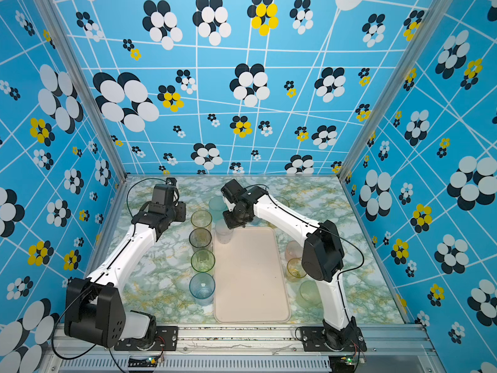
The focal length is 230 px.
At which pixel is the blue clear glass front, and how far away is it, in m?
(202, 288), 0.855 m
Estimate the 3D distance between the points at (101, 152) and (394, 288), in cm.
137.1
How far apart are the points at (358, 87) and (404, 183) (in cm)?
40.9
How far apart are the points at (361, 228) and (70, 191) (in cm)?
124.0
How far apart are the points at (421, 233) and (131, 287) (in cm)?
105.4
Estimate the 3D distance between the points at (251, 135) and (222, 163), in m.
0.228
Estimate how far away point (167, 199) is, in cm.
66.3
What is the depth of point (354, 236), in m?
0.995
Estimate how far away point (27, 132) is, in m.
0.666
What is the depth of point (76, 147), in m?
0.870
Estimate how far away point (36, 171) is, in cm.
70.1
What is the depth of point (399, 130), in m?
0.880
